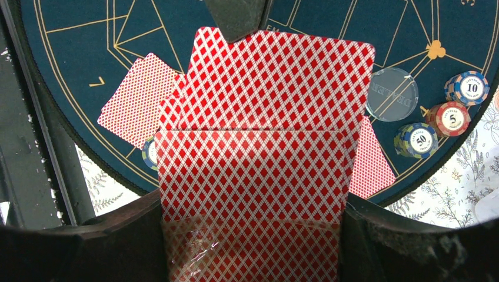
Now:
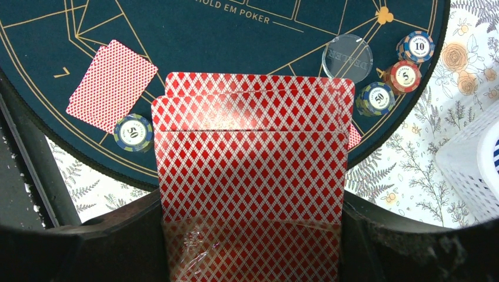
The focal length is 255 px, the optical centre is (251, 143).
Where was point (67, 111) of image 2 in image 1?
[98, 122]
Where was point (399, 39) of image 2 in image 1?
[449, 77]
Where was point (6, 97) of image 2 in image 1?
[42, 101]
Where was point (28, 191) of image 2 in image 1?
[53, 196]
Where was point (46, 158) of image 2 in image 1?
[73, 164]
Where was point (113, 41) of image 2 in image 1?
[150, 54]
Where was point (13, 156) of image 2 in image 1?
[43, 161]
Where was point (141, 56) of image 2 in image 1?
[176, 71]
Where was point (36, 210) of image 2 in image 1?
[59, 216]
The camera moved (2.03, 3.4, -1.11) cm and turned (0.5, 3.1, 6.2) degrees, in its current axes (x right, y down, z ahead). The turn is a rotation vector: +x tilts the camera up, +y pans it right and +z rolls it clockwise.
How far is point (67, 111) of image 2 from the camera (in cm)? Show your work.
In image 1: (98, 122)
Lens distortion: small
Corrected for the turn = (98, 122) rotated by (-0.5, -3.1, -6.2) degrees = (77, 142)
Disparity in y = 142 − 111 = 31 px
Pixels from centre = 142 − 143 = -1 px
Depth = (focal length × move down − pixels from centre × move ahead) / disparity = (255 × 3.4 − (-1) × (-1.11)) / 31 = (867 − 1.11) / 31 = 865.89 / 31 = 27.9 cm
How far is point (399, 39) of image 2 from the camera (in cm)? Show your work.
In image 1: (449, 77)
Lens distortion: small
Corrected for the turn = (449, 77) rotated by (-0.5, -3.1, -6.2) degrees = (420, 62)
Disparity in y = 62 − 39 = 23 px
Pixels from centre = 62 − 143 = -81 px
Depth = (focal length × move down − pixels from centre × move ahead) / disparity = (255 × 3.4 − (-81) × (-1.11)) / 23 = (867 − 89.91) / 23 = 777.09 / 23 = 33.8 cm
